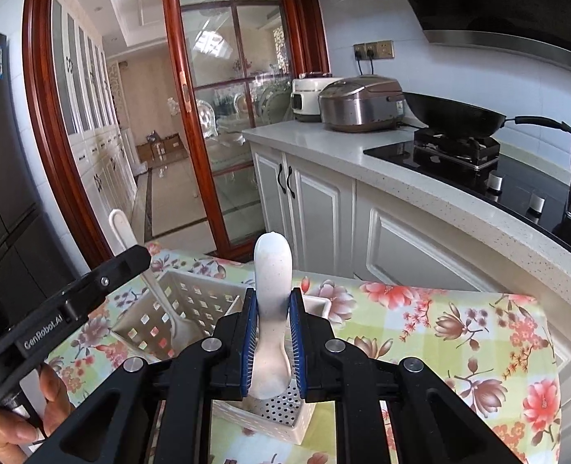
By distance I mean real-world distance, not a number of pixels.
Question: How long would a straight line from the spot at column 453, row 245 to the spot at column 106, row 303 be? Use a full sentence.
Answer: A string stretched from the spot at column 453, row 245 to the spot at column 106, row 303 would measure 67.3 cm.

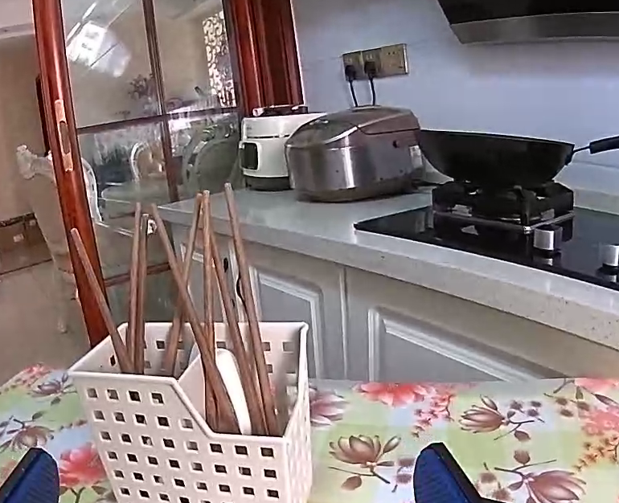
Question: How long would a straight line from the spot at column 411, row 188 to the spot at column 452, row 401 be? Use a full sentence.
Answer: A string stretched from the spot at column 411, row 188 to the spot at column 452, row 401 would measure 81.2 cm.

